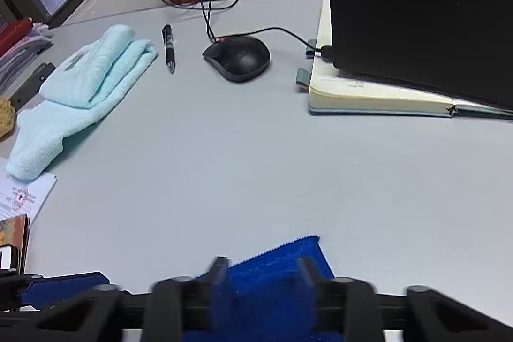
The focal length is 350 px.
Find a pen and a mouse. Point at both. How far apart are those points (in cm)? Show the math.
Pen: pixel (167, 34), depth ≈ 50.4 cm
Mouse: pixel (240, 57), depth ≈ 39.2 cm
Gap across the image ≈ 15.0 cm
Depth gap = 50.4 − 39.2 = 11.2 cm
Total distance = √(gap across the image² + depth gap²) = √(15.0² + 11.2²) = 18.7 cm
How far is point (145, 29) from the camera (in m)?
0.55
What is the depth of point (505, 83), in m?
0.25
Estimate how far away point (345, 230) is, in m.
0.27
